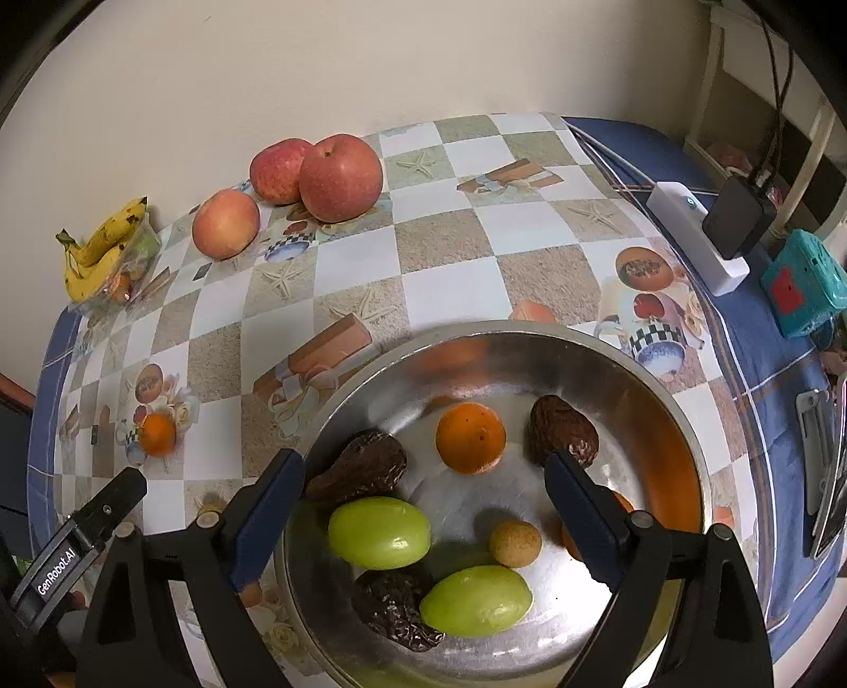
Query: how wide the orange at <471, 433> is? Reply in plain English.
Result: Something like 34 millimetres.
Query: Taking depth into account, what's the distance between the orange at <471, 433> and the metal bowl at <504, 364>? Reply in plain English.
Result: About 46 millimetres apart.
Query: If I'm looking through this camera, how far away is the metal bowl? Reply in plain English.
Result: Somewhere near 176 millimetres.
